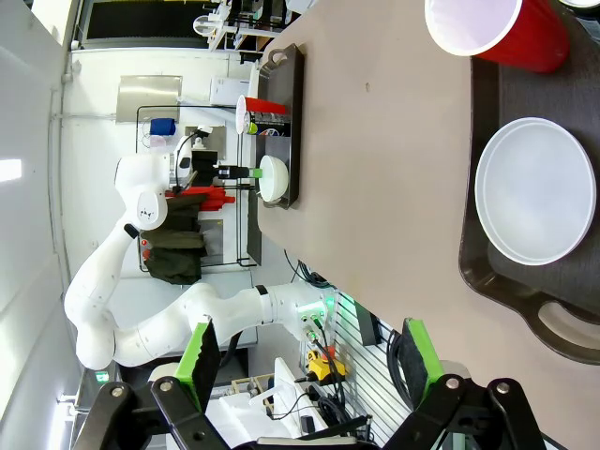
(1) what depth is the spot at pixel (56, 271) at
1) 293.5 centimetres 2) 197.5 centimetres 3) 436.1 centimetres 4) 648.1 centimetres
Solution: 1
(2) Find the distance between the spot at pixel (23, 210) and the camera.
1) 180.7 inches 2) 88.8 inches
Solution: 2
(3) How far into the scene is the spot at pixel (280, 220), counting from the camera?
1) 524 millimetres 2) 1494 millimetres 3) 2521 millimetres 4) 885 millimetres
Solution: 4
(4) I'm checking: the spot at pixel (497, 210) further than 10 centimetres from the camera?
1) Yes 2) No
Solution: 1
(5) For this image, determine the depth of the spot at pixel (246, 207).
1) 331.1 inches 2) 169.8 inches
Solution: 2
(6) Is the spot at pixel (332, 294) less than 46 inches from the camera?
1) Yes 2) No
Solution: 1
